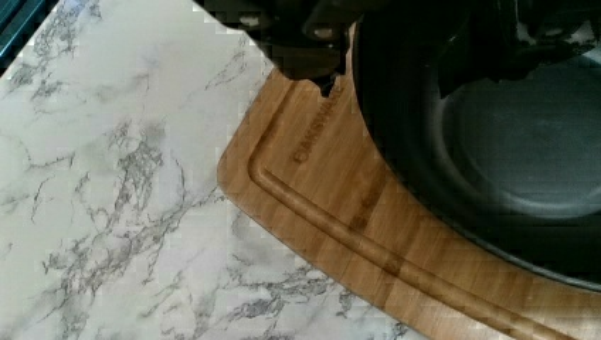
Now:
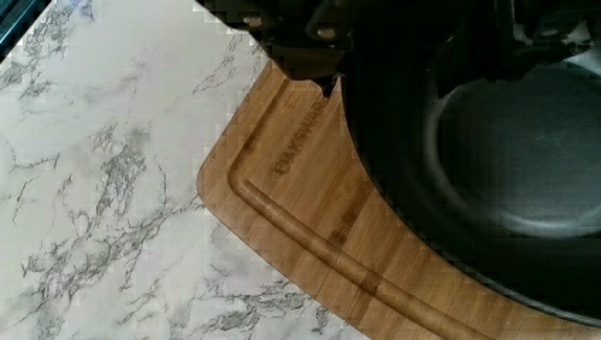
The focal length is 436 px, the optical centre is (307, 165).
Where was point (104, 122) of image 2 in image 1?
[118, 120]
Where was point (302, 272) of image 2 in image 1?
[326, 257]
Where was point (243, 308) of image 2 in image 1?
[267, 295]
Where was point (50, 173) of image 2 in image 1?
[66, 171]
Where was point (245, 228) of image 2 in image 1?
[268, 217]
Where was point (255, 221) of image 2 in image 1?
[277, 210]
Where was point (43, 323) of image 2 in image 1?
[67, 319]
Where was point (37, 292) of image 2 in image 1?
[60, 289]
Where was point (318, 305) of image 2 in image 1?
[341, 289]
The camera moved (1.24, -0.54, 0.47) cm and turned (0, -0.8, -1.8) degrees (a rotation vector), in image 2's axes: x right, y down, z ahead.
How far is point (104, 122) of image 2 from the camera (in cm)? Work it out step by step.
Same point in image 1: (118, 120)
Lens distortion: small
With the camera's turn undone = (118, 120) rotated by (0, 0.8, 1.8) degrees = (127, 114)
Parallax in x = 127 − 104 = 23 px
Pixels from centre = 127 − 307 = -180 px
Depth = (focal length × move right − pixels from centre × move ahead) ÷ parallax = (436 × 1.24 − (-180) × 0.47) ÷ 23 = (540.64 − (-84.6)) ÷ 23 = 625.24 ÷ 23 = 27.2 cm
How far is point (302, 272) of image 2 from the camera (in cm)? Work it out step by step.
Same point in image 1: (326, 257)
Lens distortion: small
With the camera's turn undone = (326, 257) rotated by (0, 0.8, 1.8) degrees = (329, 258)
Parallax in x = 329 − 302 = 27 px
Pixels from centre = 329 − 307 = 22 px
Depth = (focal length × move right − pixels from centre × move ahead) ÷ parallax = (436 × 1.24 − 22 × 0.47) ÷ 27 = (540.64 − 10.34) ÷ 27 = 530.3 ÷ 27 = 19.6 cm
